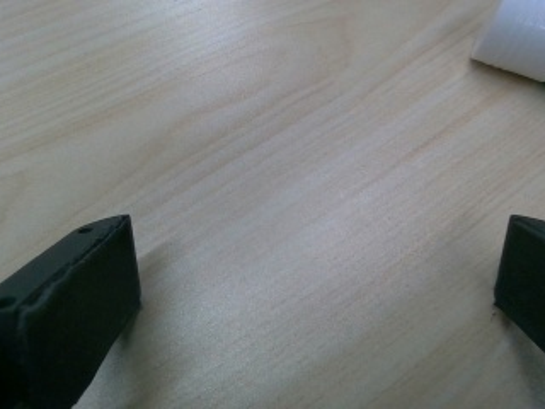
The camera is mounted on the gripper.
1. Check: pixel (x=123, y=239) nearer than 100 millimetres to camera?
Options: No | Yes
Yes
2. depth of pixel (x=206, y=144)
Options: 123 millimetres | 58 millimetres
123 millimetres
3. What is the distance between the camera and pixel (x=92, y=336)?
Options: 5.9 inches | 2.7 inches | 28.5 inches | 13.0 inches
2.7 inches
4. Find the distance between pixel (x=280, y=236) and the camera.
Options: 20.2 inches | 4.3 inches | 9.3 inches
4.3 inches
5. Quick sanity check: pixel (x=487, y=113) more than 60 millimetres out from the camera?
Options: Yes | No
Yes
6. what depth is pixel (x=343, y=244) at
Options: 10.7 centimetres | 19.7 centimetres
10.7 centimetres
